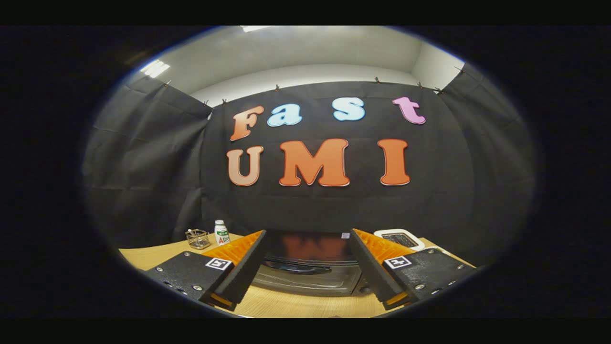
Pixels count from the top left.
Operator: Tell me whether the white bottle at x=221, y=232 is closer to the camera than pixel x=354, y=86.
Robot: Yes.
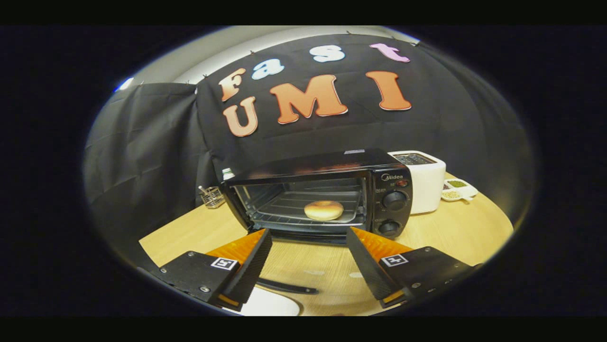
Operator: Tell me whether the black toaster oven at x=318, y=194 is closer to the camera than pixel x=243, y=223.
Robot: No.
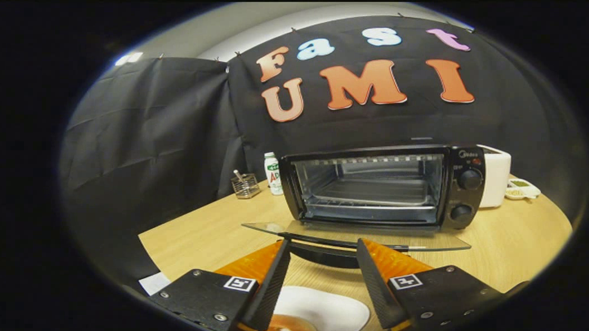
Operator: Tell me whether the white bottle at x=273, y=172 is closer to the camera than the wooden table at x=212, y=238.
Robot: No.
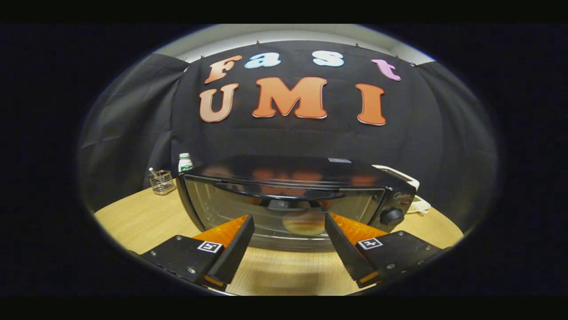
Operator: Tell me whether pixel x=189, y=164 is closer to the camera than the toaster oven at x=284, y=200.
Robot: No.
